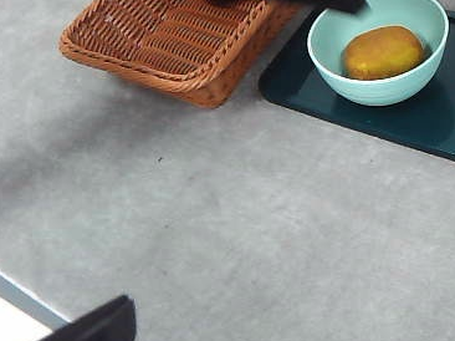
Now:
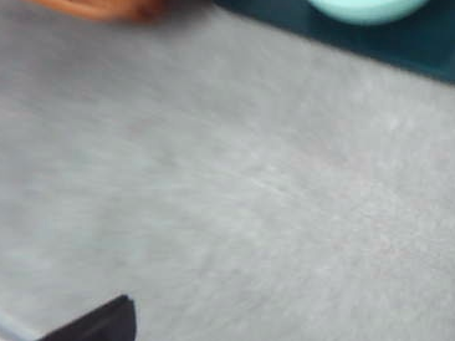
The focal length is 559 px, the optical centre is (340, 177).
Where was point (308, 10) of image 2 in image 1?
[332, 98]
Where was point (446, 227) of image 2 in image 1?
[425, 253]
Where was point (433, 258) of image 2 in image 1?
[413, 276]
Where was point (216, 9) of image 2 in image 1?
[264, 101]
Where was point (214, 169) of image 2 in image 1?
[247, 207]
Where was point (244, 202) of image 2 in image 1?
[267, 231]
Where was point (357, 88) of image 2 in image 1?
[363, 155]
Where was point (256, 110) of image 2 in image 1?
[285, 167]
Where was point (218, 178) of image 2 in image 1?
[249, 213]
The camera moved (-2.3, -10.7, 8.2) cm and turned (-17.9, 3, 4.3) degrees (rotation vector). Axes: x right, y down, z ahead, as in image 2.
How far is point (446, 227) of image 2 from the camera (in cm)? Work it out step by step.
Match in image 1: (425, 253)
Lens distortion: small
With the camera's turn undone = (425, 253) rotated by (17.9, -3, -4.3) degrees = (394, 71)
Parallax in y = 71 − 227 = -156 px
Pixels from centre = 71 − 177 = -106 px
Depth = (focal length × move down − pixels from centre × move ahead) / parallax = (559 × (-10.7) − (-106) × 8.2) / (-156) = (-5981.3 − (-869.2)) / (-156) = -5112.1 / (-156) = 32.8 cm
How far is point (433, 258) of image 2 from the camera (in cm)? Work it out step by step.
Match in image 1: (413, 276)
Lens distortion: small
With the camera's turn undone = (413, 276) rotated by (17.9, -3, -4.3) degrees = (384, 95)
Parallax in y = 95 − 258 = -163 px
Pixels from centre = 95 − 177 = -82 px
Depth = (focal length × move down − pixels from centre × move ahead) / parallax = (559 × (-10.7) − (-82) × 8.2) / (-163) = (-5981.3 − (-672.4)) / (-163) = -5308.9 / (-163) = 32.6 cm
